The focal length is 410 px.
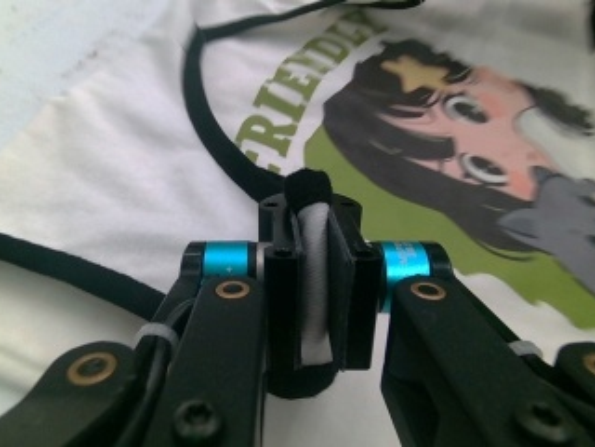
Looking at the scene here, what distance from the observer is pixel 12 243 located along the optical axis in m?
0.128

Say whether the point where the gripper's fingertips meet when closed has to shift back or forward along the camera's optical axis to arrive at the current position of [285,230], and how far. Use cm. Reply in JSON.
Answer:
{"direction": "back", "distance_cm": 2.0}

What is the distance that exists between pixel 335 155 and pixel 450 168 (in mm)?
54

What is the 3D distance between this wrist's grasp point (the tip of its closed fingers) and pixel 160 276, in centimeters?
5.3

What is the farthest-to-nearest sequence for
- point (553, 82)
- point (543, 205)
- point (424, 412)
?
1. point (553, 82)
2. point (543, 205)
3. point (424, 412)

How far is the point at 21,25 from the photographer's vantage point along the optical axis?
202 mm

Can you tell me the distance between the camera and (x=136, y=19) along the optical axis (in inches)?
8.78

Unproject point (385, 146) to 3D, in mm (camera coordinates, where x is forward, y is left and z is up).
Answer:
(191, -41, 36)

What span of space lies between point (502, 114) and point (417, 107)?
0.050m

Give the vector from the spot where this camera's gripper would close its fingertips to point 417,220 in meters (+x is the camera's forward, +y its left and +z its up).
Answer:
(0.054, -0.047, 0.009)

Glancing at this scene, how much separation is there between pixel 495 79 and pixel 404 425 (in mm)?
233

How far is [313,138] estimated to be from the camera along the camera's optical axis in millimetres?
185

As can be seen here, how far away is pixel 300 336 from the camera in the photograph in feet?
0.287

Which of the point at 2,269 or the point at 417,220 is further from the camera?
the point at 417,220

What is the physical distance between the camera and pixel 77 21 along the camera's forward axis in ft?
0.697

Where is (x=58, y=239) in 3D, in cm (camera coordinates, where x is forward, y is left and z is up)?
(13.6, 8.4, -0.6)

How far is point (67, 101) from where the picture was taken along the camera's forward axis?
176mm

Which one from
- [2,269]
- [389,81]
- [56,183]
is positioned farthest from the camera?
[389,81]

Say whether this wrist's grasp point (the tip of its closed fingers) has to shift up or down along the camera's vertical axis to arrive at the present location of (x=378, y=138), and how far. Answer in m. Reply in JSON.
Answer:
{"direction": "up", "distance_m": 0.047}

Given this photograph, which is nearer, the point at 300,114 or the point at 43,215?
the point at 43,215

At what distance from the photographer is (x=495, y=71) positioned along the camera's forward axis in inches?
9.92

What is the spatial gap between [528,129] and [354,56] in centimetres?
10.1

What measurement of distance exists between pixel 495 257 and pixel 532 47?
0.193 meters

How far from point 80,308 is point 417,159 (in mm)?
151

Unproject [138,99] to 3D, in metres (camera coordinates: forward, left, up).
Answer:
(0.184, 0.075, 0.058)

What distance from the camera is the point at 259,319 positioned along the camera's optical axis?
0.065 m

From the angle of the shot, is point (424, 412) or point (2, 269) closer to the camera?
point (424, 412)
